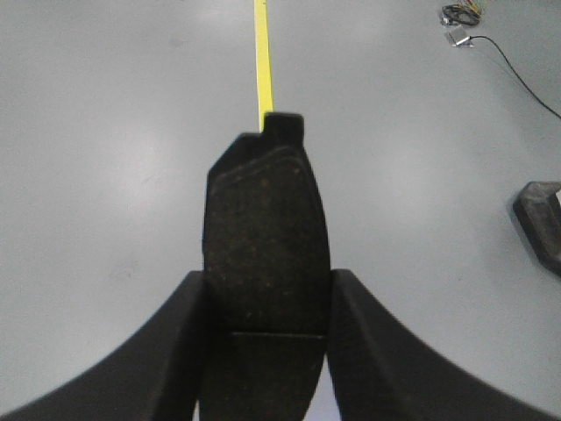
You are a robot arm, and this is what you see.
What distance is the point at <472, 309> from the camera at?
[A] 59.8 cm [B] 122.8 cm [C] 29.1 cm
B
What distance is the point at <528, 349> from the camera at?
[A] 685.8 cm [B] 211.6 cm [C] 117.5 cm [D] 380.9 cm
C
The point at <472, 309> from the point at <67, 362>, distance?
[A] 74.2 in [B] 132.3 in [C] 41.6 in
C
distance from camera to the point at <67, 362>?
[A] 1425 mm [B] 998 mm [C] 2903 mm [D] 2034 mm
B
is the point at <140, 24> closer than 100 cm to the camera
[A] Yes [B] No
B
